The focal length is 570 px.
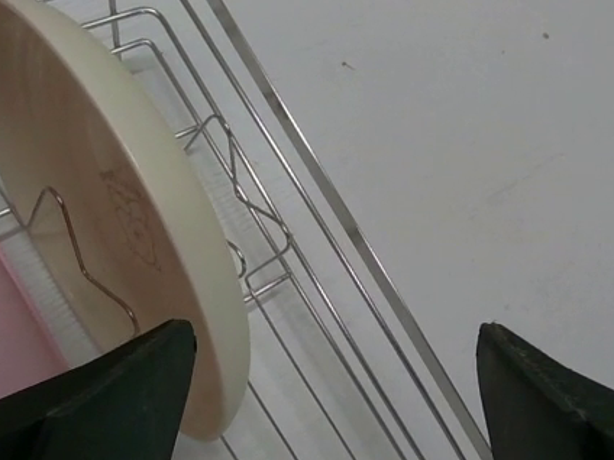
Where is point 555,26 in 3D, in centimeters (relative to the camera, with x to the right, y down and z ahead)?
(22.9, -18.7, 51.7)

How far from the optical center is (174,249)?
0.579 feet

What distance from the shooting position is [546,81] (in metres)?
0.50

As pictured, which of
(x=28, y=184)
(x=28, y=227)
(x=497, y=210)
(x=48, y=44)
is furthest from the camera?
(x=497, y=210)

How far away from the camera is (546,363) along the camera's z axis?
10.3cm

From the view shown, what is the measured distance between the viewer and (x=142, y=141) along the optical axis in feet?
0.58

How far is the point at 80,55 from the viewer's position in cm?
18.5

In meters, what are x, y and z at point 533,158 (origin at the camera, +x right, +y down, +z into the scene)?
(0.193, -0.061, 0.475)

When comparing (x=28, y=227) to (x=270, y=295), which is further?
(x=270, y=295)

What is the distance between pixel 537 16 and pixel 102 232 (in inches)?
17.43

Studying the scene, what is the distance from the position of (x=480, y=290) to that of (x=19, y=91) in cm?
32.7

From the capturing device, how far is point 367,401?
1.251ft

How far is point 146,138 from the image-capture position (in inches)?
7.06

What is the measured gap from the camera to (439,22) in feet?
1.57

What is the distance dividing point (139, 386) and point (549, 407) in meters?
0.08

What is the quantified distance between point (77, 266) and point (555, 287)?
35.7cm

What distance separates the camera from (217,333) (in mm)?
187

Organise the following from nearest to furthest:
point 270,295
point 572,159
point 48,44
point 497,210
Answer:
point 48,44
point 270,295
point 497,210
point 572,159

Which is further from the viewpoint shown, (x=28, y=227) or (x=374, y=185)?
(x=374, y=185)

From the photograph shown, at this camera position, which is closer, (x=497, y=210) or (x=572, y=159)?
(x=497, y=210)

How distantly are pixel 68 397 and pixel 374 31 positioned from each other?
415 millimetres

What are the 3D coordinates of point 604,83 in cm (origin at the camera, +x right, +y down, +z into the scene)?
(28.0, -13.8, 52.1)

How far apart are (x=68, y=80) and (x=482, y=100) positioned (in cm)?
36.9
